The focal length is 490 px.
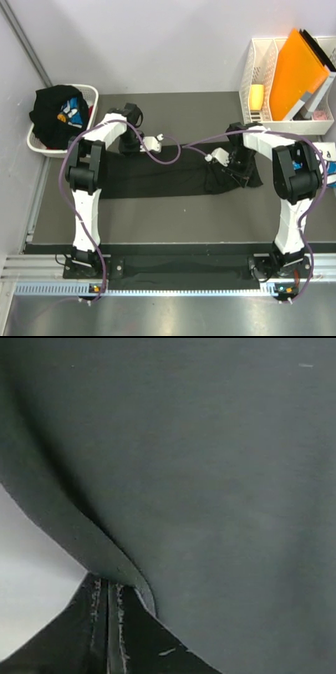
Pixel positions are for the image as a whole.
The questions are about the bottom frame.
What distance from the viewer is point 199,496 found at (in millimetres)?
127

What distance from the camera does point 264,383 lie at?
109 mm

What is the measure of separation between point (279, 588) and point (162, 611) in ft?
0.121

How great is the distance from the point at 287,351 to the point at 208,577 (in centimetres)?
6.9

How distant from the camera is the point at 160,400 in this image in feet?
0.362

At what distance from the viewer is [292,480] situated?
0.125 meters

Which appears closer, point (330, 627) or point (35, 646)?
point (35, 646)

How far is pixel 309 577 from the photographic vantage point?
0.151 meters

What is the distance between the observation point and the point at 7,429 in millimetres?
111

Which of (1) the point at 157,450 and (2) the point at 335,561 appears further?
(2) the point at 335,561

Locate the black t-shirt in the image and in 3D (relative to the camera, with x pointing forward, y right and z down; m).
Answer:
(261, 408), at (0.112, 0.021, -0.022)

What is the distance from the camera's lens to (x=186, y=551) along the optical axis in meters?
0.139

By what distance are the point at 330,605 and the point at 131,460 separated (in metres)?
0.084

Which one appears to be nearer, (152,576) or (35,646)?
(35,646)

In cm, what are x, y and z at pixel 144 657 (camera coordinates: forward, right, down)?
(8.1, -0.4, 2.6)

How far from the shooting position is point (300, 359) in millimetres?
106

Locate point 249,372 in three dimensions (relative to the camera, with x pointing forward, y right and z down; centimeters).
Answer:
(10.7, 1.7, -2.8)

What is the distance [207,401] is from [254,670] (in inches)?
4.57
